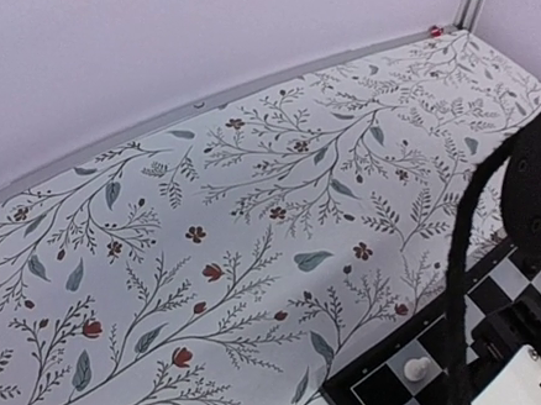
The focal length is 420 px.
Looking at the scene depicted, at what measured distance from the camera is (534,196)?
0.400 feet

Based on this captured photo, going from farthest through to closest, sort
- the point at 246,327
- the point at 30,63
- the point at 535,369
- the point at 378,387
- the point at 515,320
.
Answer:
the point at 30,63 → the point at 246,327 → the point at 378,387 → the point at 515,320 → the point at 535,369

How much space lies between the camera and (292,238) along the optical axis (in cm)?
35.5

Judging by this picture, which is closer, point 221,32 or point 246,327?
point 246,327

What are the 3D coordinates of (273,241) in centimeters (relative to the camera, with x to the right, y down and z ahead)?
(0.3, 3.3, 35.2)

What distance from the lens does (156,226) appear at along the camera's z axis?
35.5cm

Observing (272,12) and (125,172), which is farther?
(272,12)

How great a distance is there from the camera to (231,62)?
0.488 metres

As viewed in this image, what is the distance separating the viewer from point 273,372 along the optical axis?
0.281 m

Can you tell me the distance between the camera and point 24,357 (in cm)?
26.9

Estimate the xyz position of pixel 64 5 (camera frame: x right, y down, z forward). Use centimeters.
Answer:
(-18.2, -17.9, 32.0)

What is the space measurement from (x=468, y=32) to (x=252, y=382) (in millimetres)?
743

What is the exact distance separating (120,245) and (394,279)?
0.760ft

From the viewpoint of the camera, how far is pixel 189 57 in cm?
44.8

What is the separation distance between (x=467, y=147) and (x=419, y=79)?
132mm

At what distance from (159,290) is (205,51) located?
278 mm

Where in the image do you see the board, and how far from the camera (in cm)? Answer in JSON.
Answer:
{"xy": [367, 395], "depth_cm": 25.8}

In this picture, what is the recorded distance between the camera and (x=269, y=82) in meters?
0.503
